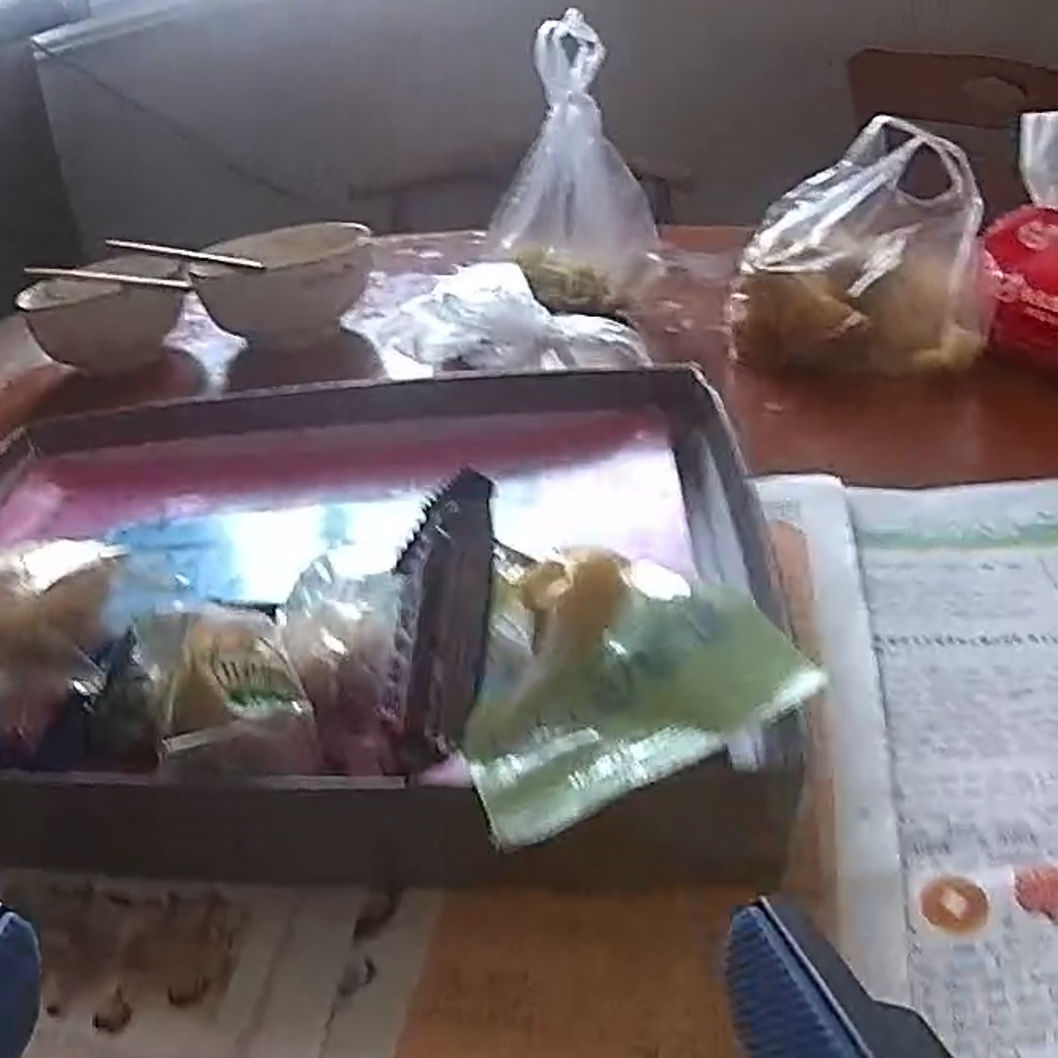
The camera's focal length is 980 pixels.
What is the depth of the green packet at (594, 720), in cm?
21.7
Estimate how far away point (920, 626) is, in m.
0.288
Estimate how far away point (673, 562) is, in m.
0.312
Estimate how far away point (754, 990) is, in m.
0.106
